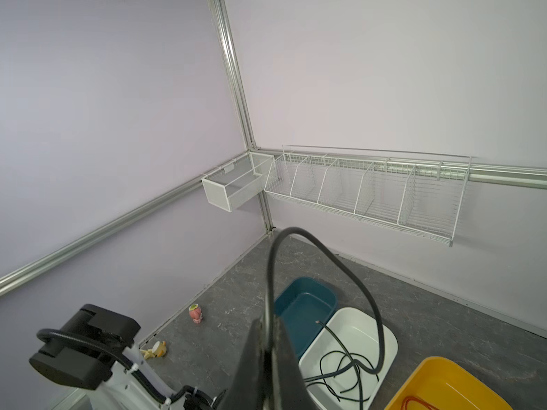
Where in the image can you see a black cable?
(289, 231)

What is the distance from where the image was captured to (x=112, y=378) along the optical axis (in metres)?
0.355

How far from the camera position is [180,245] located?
0.880m

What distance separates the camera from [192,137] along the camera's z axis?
0.843 m

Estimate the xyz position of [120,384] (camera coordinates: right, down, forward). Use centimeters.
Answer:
(-23.7, 26.0, 36.1)

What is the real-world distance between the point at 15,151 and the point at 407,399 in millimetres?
1033

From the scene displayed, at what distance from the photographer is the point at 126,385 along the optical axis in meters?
0.366

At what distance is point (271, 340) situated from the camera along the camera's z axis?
8.0 cm

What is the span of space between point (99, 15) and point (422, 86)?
2.732ft

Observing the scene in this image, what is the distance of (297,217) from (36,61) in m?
0.943

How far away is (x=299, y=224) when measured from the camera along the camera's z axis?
1.083 meters

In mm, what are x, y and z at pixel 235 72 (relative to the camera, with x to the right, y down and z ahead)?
(-148, -485, 892)

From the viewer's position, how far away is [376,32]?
1.807 feet

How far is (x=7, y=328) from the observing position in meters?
0.572

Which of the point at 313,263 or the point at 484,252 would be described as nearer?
the point at 484,252

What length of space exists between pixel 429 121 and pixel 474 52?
142 mm

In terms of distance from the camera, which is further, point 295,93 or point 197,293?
point 197,293

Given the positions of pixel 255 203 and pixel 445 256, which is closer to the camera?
pixel 445 256
